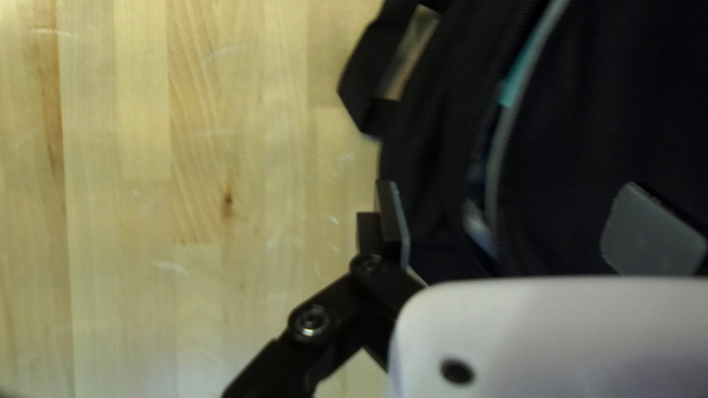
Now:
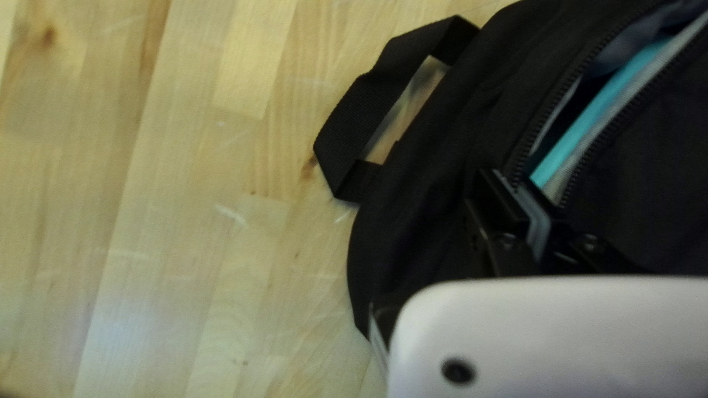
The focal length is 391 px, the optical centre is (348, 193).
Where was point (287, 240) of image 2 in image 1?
[228, 275]
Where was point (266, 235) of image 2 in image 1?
[207, 276]
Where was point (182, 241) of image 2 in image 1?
[133, 301]
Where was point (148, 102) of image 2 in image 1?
[67, 193]
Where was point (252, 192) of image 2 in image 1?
[183, 242]
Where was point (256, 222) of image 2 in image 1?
[194, 267]
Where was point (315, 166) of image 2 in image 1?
[233, 204]
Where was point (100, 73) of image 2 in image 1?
[20, 182]
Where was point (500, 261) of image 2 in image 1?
on the gripper
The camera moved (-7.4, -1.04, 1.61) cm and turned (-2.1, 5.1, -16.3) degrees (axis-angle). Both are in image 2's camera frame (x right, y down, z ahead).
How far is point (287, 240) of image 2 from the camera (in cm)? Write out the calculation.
In image 1: (228, 275)
Lens distortion: small
Corrected for the turn = (228, 275) rotated by (2.1, -5.1, 16.3) degrees = (173, 220)
Shift in x = 173 − 287 = -114 px
Pixels from centre = 173 − 348 = -175 px
Depth = (focal length × move right − pixels from centre × move ahead) ÷ shift = (391 × (-7.4) − (-175) × 1.61) ÷ (-114) = (-2893.4 − (-281.75)) ÷ (-114) = -2611.65 ÷ (-114) = 22.9 cm
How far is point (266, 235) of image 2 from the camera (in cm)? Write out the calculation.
In image 1: (207, 276)
Lens distortion: small
Corrected for the turn = (207, 276) rotated by (2.1, -5.1, 16.3) degrees = (151, 215)
Shift in x = 151 − 266 = -115 px
Pixels from centre = 151 − 348 = -197 px
Depth = (focal length × move right − pixels from centre × move ahead) ÷ shift = (391 × (-7.4) − (-197) × 1.61) ÷ (-115) = (-2893.4 − (-317.17)) ÷ (-115) = -2576.23 ÷ (-115) = 22.4 cm
